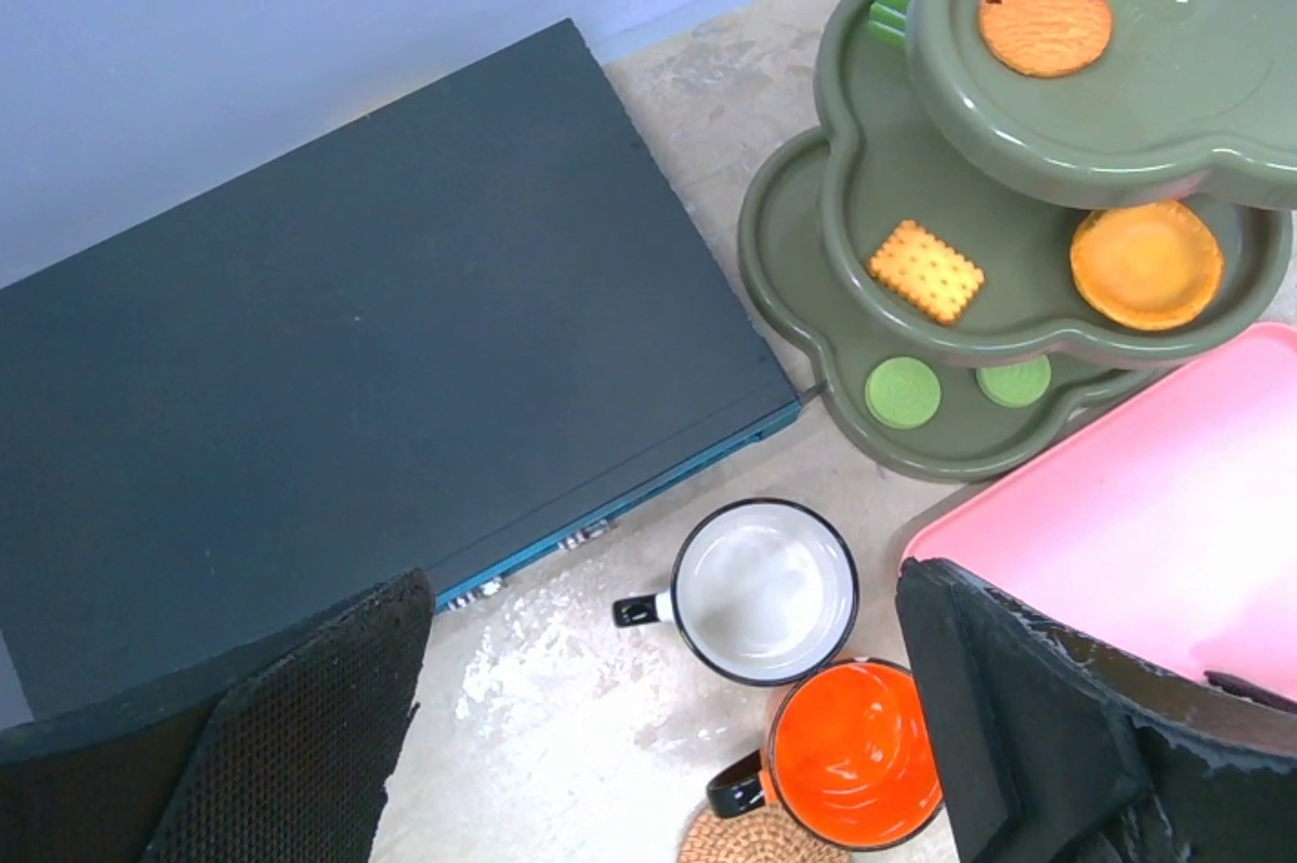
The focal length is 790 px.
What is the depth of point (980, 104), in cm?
24.3
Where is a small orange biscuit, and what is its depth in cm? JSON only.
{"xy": [1046, 35], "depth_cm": 25.4}
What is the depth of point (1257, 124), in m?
0.250
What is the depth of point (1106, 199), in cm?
24.8
